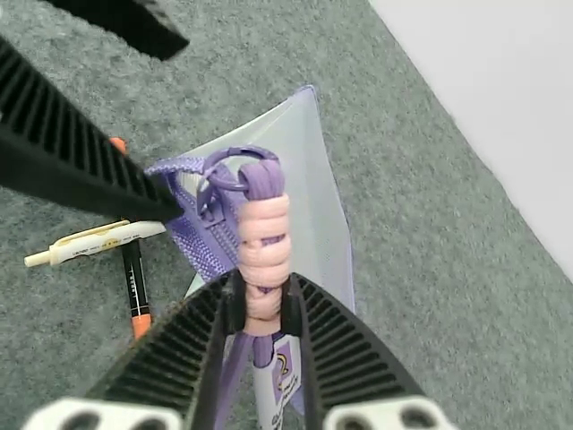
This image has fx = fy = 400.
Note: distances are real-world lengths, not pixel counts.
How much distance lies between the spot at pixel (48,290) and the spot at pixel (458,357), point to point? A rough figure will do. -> Approx. 32 cm.
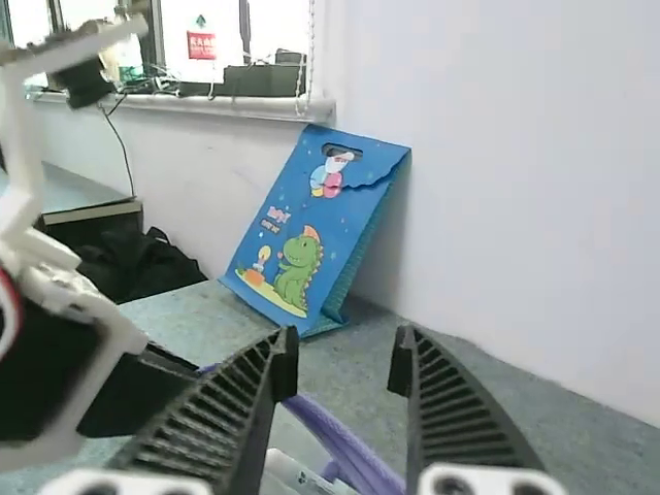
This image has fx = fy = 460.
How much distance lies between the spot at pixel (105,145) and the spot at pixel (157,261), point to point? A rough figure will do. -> Approx. 50 cm.
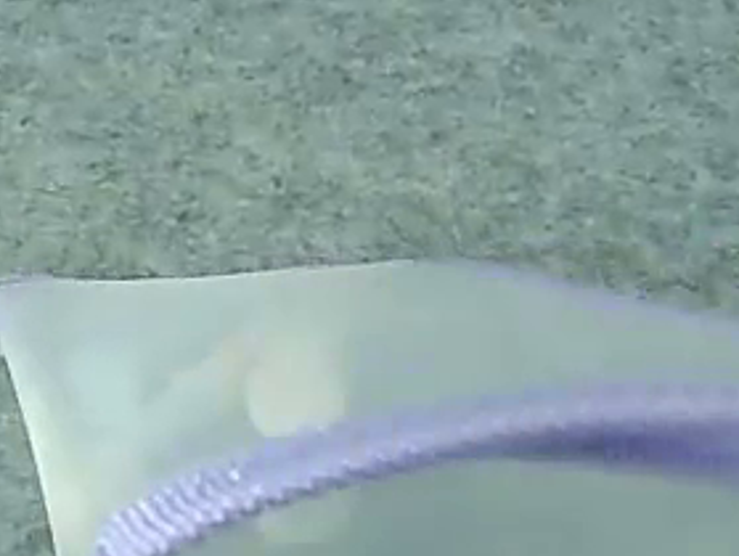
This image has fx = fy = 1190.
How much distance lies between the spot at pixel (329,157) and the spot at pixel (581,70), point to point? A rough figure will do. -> Approx. 8 cm.
